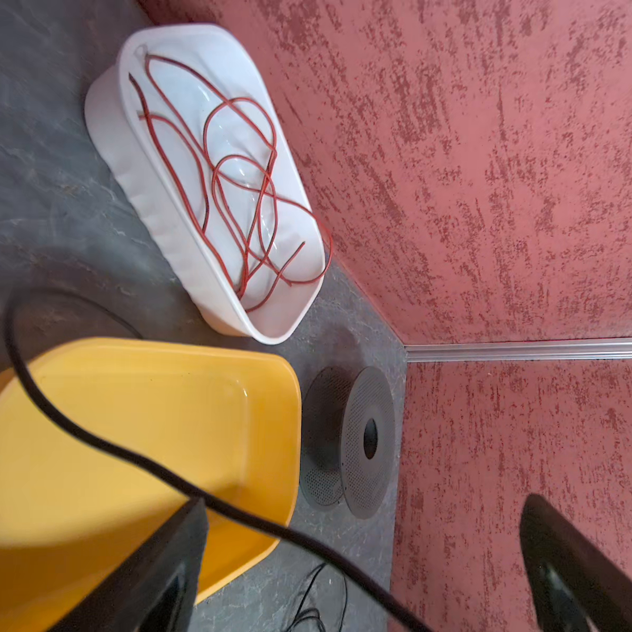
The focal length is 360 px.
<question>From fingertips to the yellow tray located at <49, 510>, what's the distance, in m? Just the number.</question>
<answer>0.244</answer>
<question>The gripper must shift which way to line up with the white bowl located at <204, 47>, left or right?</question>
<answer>left</answer>
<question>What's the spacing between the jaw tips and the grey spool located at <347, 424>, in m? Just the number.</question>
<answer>0.379</answer>
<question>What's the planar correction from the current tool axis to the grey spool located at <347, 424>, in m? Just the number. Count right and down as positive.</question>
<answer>[-0.015, 0.240]</answer>
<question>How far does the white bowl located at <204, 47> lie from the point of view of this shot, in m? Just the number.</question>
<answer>0.292</answer>
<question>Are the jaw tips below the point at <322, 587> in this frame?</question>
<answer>no</answer>
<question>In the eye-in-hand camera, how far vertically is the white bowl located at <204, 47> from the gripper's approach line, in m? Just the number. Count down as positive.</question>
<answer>-0.140</answer>
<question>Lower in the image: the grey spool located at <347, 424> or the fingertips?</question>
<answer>the fingertips</answer>
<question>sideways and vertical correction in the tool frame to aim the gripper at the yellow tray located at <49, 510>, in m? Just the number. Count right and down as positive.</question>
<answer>[-0.196, 0.116]</answer>
